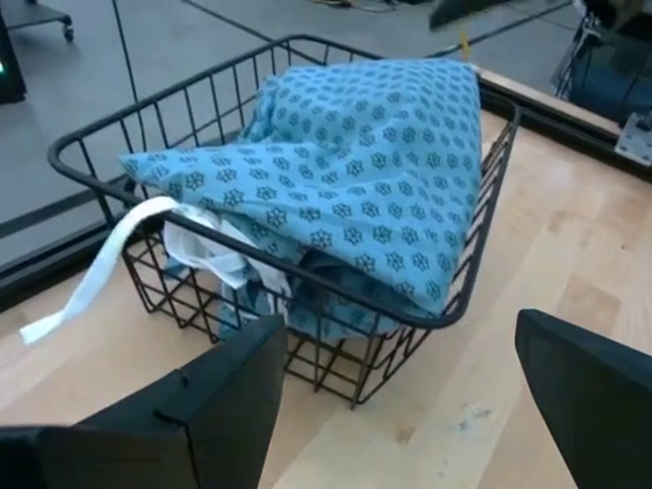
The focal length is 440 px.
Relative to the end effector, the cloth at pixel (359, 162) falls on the left.
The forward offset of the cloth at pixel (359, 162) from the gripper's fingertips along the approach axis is 15.8cm.
